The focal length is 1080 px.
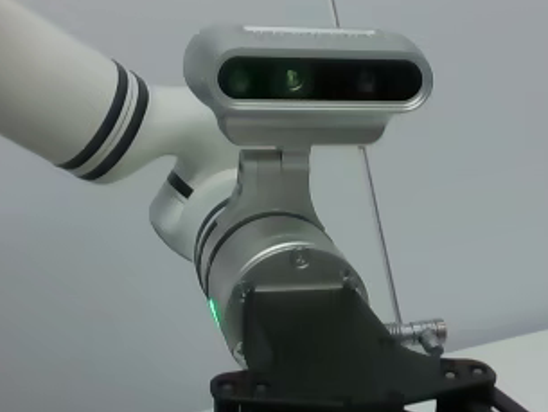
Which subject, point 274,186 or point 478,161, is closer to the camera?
point 274,186

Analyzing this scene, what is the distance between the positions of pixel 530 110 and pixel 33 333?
0.406 meters

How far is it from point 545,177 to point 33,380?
0.415 metres

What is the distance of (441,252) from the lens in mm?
822

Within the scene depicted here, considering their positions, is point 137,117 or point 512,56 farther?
point 512,56

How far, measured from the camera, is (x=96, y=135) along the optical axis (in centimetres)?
53.3

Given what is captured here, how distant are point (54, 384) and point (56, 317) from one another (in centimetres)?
5.2

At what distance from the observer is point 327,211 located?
31.91 inches

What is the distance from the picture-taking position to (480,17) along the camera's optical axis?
2.597 feet

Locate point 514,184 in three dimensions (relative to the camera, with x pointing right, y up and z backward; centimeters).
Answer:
(18.2, 1.6, -81.7)

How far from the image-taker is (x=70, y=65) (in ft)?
1.708

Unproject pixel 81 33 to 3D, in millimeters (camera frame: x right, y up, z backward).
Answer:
(-134, 121, -775)

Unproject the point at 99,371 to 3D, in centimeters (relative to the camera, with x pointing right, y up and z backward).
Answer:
(-13.1, -12.5, -82.7)

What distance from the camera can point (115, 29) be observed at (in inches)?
30.51

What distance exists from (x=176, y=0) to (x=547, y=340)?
0.375m

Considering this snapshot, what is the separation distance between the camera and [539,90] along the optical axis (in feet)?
2.642

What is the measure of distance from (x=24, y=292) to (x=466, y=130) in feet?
1.143

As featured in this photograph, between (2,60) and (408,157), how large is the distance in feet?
1.248

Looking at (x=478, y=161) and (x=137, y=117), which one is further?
(x=478, y=161)

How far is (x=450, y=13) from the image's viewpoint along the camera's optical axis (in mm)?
789

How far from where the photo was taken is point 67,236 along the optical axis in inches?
31.82
